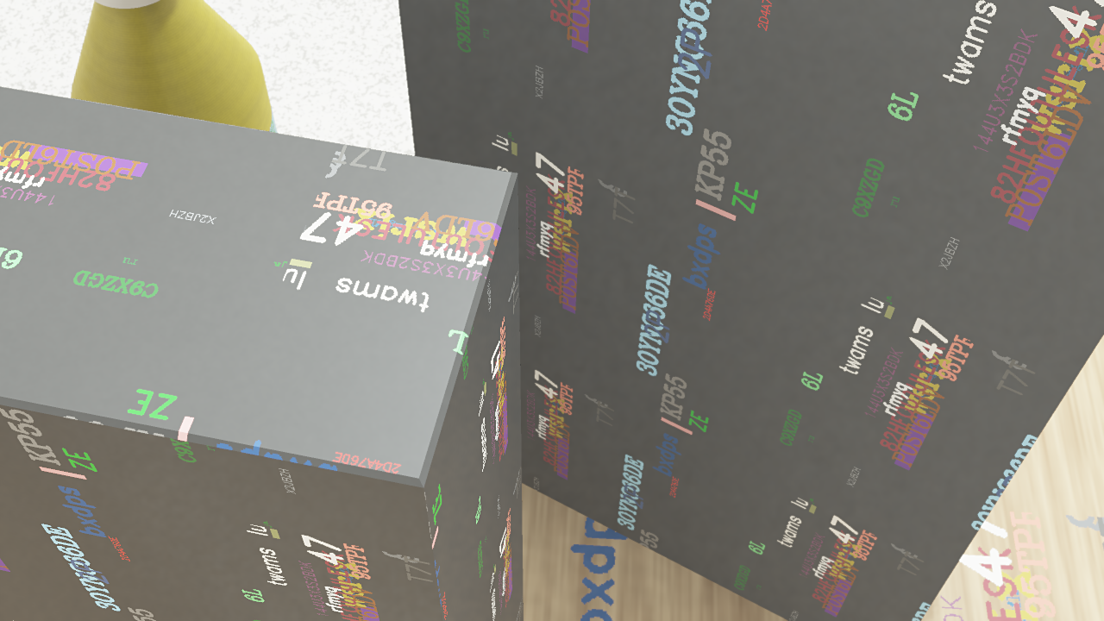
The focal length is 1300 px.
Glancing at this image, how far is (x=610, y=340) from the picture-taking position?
38.6 centimetres

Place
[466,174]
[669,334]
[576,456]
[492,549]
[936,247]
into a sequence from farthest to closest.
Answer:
[576,456]
[669,334]
[936,247]
[492,549]
[466,174]

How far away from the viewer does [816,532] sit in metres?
0.407

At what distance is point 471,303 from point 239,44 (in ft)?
0.892

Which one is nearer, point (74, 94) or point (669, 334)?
point (669, 334)

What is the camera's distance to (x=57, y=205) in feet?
0.624

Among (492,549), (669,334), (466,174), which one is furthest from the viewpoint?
(669,334)

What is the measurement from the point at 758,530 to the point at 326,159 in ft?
0.878

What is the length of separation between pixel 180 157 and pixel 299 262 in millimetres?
28

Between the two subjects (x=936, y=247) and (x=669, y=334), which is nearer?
(x=936, y=247)

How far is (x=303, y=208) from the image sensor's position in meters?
0.191

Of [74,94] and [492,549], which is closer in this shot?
[492,549]

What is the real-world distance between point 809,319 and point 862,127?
70 mm

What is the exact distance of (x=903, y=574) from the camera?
399 mm

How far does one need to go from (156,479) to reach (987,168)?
0.174 metres

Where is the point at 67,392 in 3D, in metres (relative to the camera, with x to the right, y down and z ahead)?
(-0.064, 0.011, 0.172)

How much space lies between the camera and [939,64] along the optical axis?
0.826 feet

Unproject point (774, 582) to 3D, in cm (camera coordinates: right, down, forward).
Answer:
(7.6, 9.3, 44.7)

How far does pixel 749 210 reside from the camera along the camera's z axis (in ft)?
1.023

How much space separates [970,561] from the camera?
0.478 meters

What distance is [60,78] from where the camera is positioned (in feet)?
5.193

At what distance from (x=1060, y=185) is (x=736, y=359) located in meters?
0.120

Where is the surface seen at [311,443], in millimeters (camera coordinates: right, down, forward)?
(-31, 17, 168)
